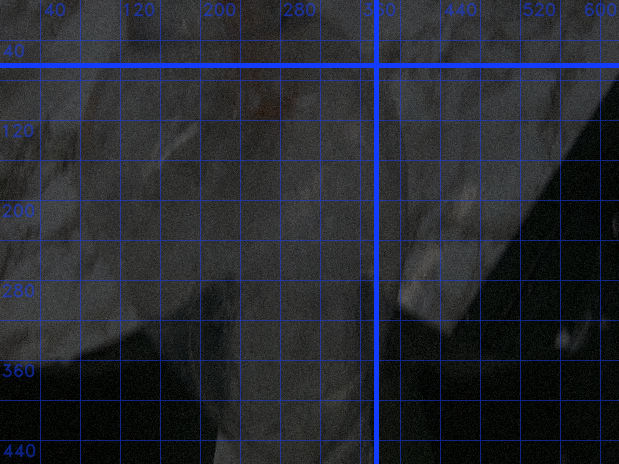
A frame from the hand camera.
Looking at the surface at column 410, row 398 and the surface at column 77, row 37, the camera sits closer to the surface at column 410, row 398.
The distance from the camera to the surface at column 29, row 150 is 34.4 cm.
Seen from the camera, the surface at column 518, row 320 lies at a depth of 35.4 cm.
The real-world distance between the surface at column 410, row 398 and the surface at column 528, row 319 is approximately 35.1 cm.
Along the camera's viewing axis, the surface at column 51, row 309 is 32.2 cm out.
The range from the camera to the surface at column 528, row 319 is 35.4 cm.
